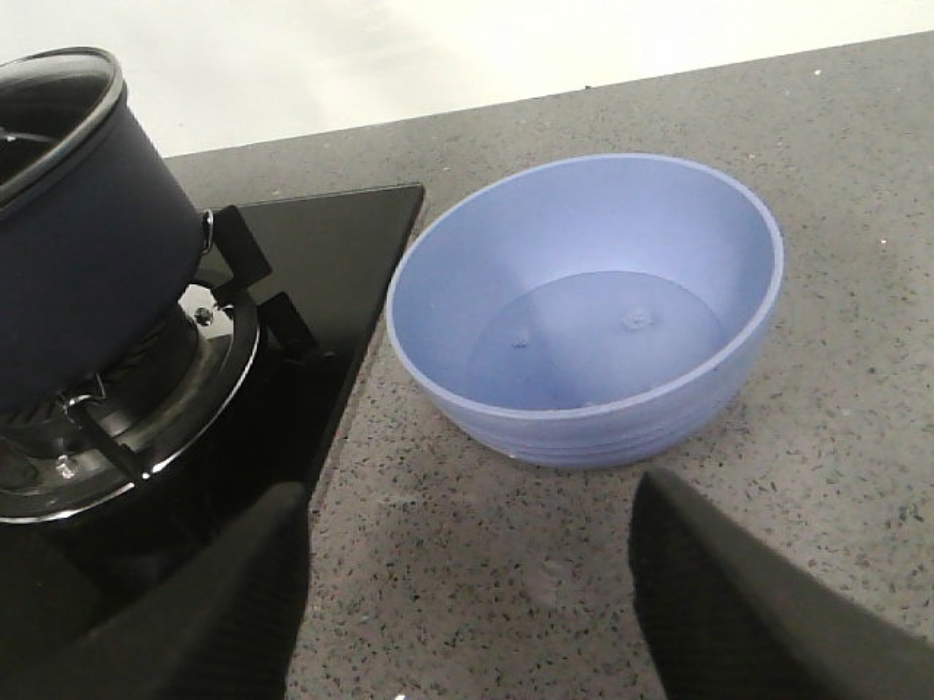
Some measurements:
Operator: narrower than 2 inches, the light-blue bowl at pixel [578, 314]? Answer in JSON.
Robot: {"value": false}
